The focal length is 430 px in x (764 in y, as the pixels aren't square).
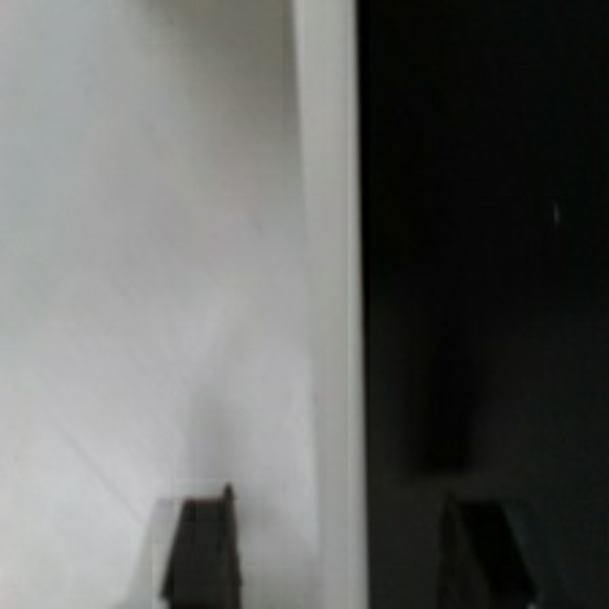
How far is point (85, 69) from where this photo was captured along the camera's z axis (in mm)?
76

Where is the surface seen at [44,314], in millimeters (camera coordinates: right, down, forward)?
(-51, 2, 84)

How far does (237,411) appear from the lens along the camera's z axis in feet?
0.289

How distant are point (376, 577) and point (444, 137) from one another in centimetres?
5.7

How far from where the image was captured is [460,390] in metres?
0.089

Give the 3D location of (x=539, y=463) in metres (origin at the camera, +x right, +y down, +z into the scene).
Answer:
(0.049, 0.020, 0.092)

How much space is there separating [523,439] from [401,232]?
3.7 cm

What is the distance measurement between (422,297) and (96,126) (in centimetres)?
6.4

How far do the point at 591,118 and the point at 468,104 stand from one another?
0.074ft

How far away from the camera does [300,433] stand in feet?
0.291

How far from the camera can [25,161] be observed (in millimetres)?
79

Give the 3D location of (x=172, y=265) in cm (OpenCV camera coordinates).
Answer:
(-2.6, -0.4, 8.2)

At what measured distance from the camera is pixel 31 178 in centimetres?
7.9

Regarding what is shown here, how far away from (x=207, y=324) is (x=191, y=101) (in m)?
0.024

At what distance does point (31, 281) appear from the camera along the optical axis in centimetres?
8.3

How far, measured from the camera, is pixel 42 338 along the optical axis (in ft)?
0.279

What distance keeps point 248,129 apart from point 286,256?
1.5cm

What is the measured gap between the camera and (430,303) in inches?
3.36
